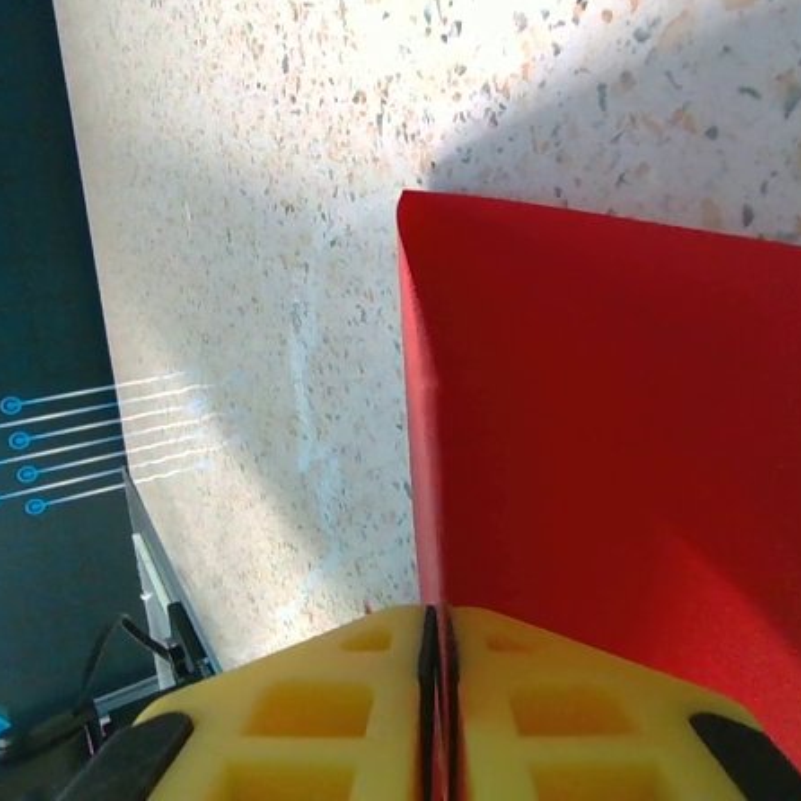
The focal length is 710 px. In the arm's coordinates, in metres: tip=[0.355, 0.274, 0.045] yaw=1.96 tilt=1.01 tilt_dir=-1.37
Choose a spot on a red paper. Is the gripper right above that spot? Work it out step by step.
Red paper: at (668, 422)
Going straight down, the gripper lands at: (610, 564)
Error right in the image ~ 0.007 m
Error up in the image ~ 0.025 m
Image right, in the arm's axes = (cos(yaw), sin(yaw)) = (cos(1.96), sin(1.96)) = (-0.379, 0.925)
Image up, in the arm's axes = (-sin(yaw), cos(yaw)) = (-0.925, -0.379)
Move = error right * image right + error up * image up = 0.007 * (-0.379, 0.925) + 0.025 * (-0.925, -0.379) = (-0.026, -0.003) m
Target = tip + move = (0.355, 0.274) + (-0.026, -0.003) = (0.329, 0.271) m
Length of the move = sqrt((-0.026)**2 + (-0.003)**2) = 0.026 m
Lined up (within 0.02 m)? 0.026 >= 0.02, so no
